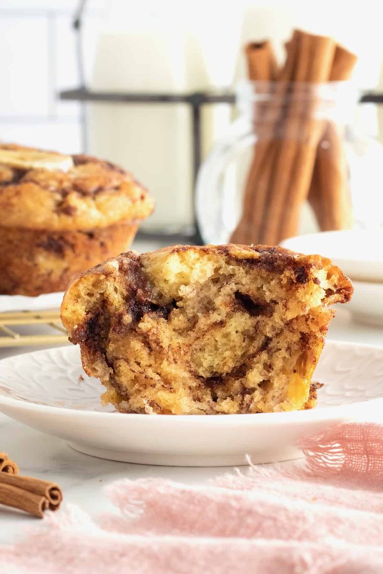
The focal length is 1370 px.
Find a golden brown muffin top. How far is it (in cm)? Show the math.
Pixel: (229, 252)
Edges: (71, 282), (339, 269)
Span in pixels = √((339 − 71)² + (282 − 269)²) = 268 px
Actual span ≈ 7.4 cm
Depth = focal length × actual span / span in pixels = 1370 × 7.4 / 268 = 37.8 cm
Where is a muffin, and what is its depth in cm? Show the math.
Pixel: (204, 327)
Edges: (68, 331), (328, 322)
Span in pixels = √((328 − 68)² + (331 − 322)²) = 260 px
Actual span ≈ 7.1 cm
Depth = focal length × actual span / span in pixels = 1370 × 7.1 / 260 = 37.4 cm
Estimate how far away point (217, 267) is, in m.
0.38
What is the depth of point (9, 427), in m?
0.39
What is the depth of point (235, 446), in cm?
34.4
